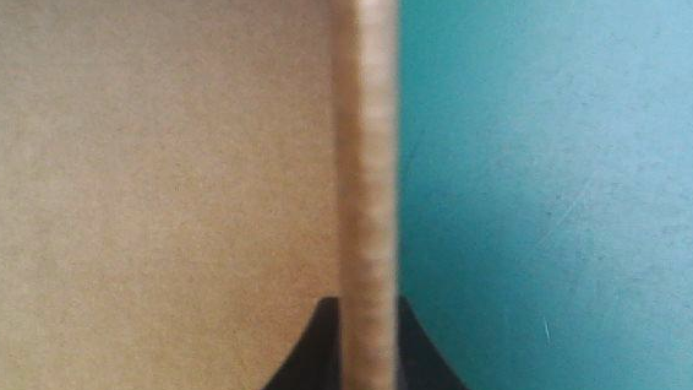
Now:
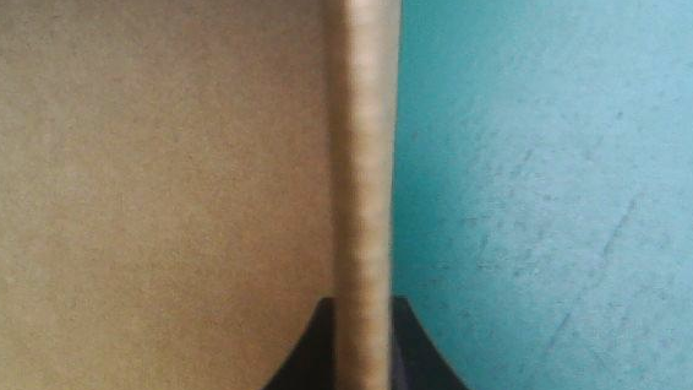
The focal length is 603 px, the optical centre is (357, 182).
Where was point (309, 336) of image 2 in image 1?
on the gripper
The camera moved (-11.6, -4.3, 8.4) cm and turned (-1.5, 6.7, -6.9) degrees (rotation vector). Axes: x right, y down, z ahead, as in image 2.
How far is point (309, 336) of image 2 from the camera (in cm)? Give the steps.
Same point in image 1: it moves with the camera, so can't triangulate
Depth ≈ 10.0 cm
